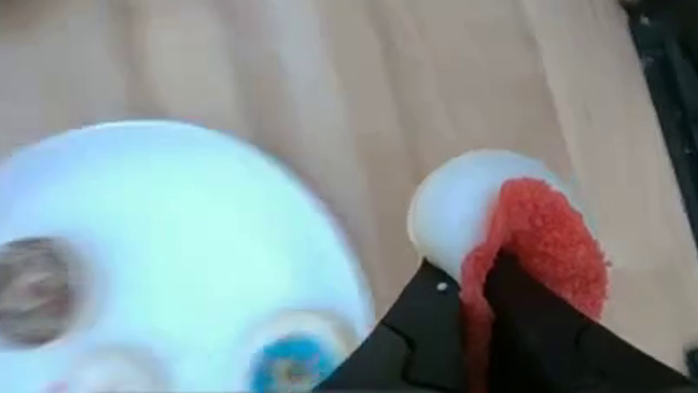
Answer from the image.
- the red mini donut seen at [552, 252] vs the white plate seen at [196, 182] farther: the white plate
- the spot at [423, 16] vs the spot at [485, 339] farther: the spot at [423, 16]
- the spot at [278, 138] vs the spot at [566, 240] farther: the spot at [278, 138]
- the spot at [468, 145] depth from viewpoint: 25 cm
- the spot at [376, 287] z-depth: 25 cm
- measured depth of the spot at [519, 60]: 25 cm
